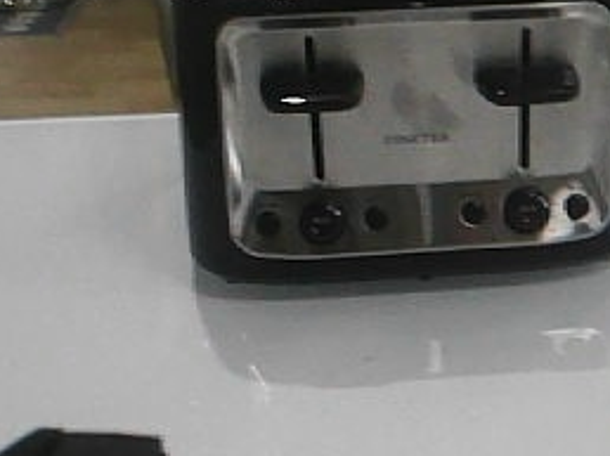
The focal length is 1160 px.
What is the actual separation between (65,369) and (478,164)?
24.6 centimetres

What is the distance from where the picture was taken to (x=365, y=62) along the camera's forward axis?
0.614 m

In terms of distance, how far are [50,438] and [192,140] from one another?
0.531 meters

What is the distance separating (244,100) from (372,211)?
0.094m

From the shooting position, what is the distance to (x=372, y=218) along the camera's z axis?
64.7cm

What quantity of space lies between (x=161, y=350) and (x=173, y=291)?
0.209ft

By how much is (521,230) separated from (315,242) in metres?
0.116

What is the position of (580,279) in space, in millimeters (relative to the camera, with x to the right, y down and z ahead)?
(161, 30, 667)

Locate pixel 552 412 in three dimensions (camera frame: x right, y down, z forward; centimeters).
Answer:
(11.9, 8.9, 55.0)

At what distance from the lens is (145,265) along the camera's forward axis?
717 mm

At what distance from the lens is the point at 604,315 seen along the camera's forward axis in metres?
0.630

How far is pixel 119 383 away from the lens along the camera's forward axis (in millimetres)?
603

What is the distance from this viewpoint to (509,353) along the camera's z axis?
1.970ft

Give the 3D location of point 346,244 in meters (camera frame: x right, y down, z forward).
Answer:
(0.023, 0.009, 0.649)

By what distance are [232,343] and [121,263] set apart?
0.124m

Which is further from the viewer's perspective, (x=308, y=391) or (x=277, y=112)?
(x=277, y=112)

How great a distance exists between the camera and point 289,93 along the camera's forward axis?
0.615 m

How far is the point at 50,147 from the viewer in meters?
0.891

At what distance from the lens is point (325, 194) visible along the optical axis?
64.6cm
